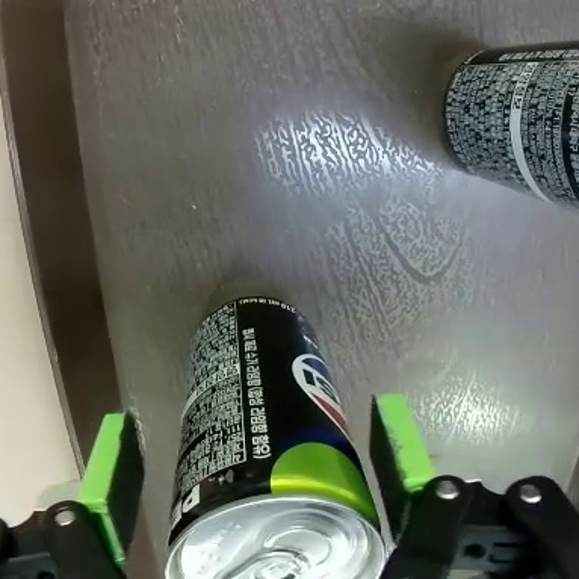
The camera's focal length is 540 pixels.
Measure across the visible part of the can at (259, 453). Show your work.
Real span ~ 4.5 cm
Edge pixels: (179, 453), (356, 453)
Span in pixels = 356 - 179 = 177 px
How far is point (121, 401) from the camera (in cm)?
23.3
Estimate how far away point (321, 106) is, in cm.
19.3
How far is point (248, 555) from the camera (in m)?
0.115
